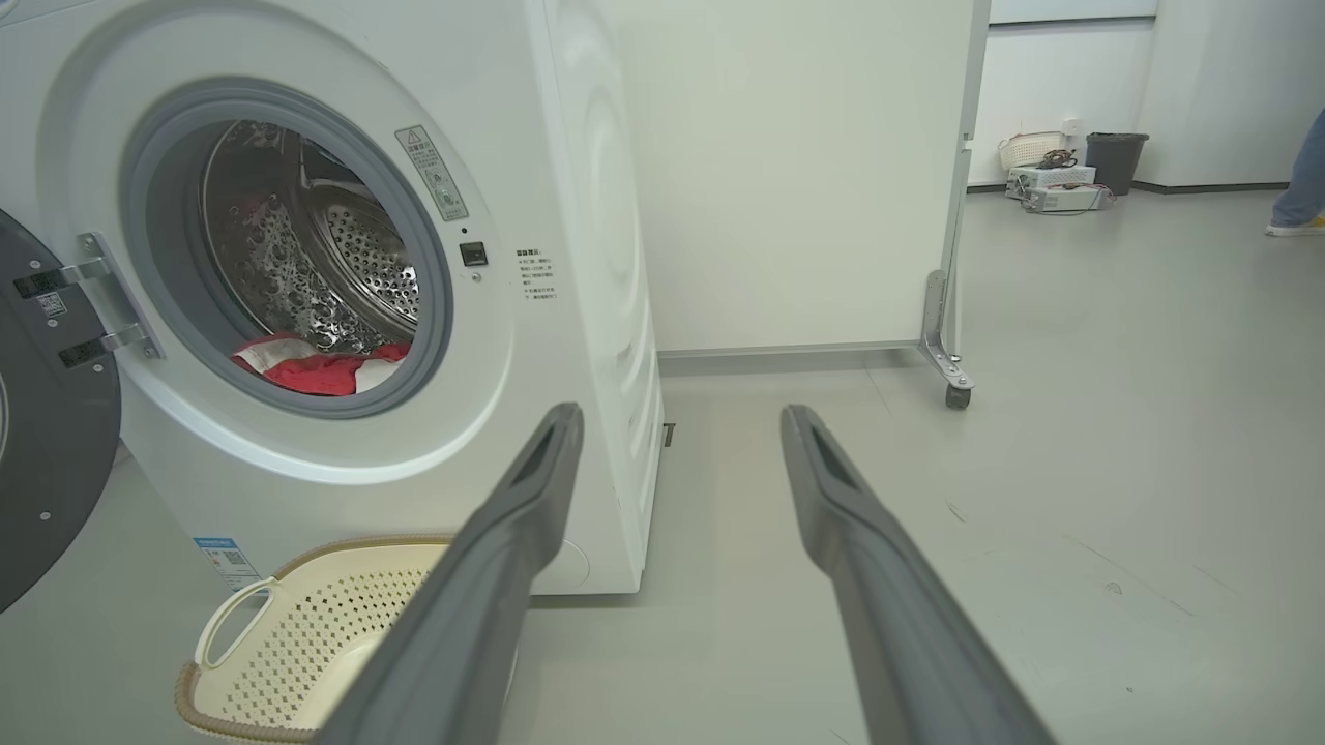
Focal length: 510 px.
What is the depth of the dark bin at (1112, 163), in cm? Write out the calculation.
Real size ≈ 24.8 cm
Edges: (1085, 162), (1136, 165)
Apparent size = √((1136 - 1085)² + (165 - 162)²) = 51 px
Depth = focal length × real size / apparent size = 510 × 24.8 / 51 = 248.0 cm
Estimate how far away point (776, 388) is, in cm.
115.6
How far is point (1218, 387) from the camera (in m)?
0.928
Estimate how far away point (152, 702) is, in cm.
60.6
